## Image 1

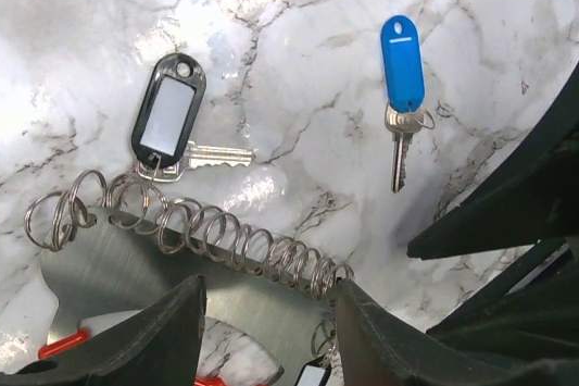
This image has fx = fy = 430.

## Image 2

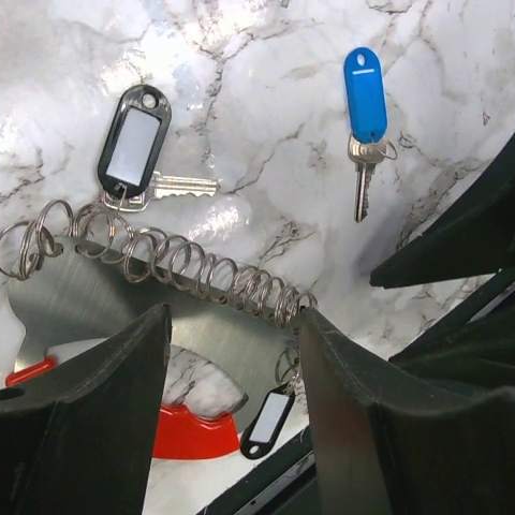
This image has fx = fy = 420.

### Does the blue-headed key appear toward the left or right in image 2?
Right

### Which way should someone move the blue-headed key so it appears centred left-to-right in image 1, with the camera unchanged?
Left

